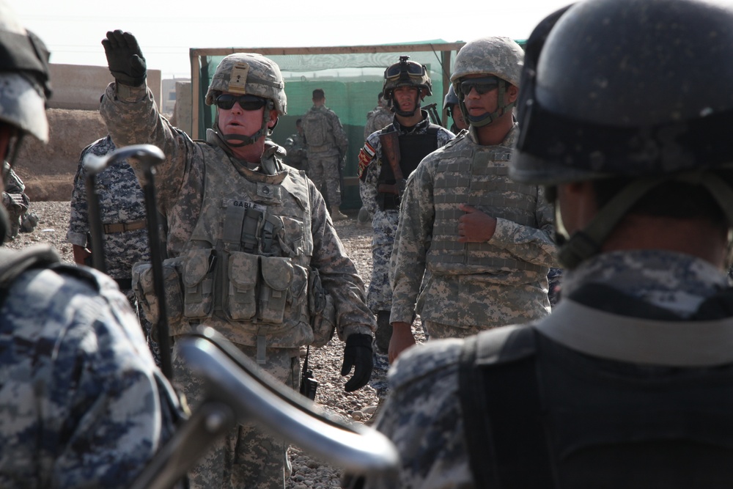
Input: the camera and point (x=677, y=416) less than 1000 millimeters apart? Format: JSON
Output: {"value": false}
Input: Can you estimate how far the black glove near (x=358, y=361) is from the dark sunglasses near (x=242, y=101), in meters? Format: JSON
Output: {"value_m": 0.873}
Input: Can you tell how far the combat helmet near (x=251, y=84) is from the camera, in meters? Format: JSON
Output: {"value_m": 3.922}
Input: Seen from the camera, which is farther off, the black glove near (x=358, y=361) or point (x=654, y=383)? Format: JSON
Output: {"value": "black glove near (x=358, y=361)"}
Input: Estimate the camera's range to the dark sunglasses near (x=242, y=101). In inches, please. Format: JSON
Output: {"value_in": 154.3}
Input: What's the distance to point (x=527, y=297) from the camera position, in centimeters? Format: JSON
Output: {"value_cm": 386.6}
